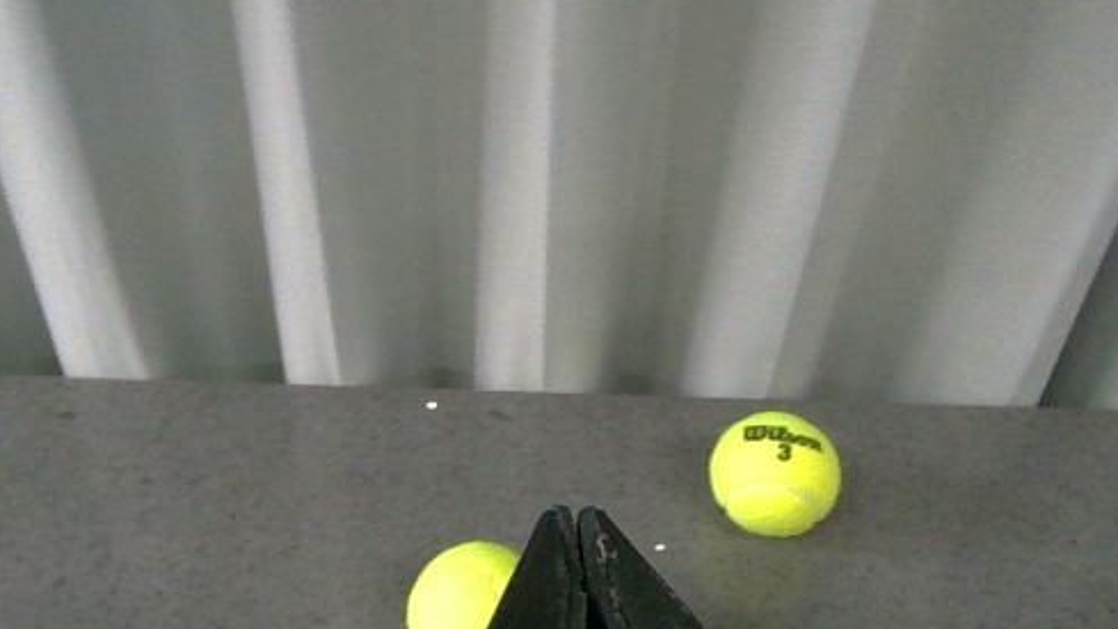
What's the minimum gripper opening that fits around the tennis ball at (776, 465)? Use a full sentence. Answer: The span of the tennis ball at (776, 465) from edge to edge is 7 cm.
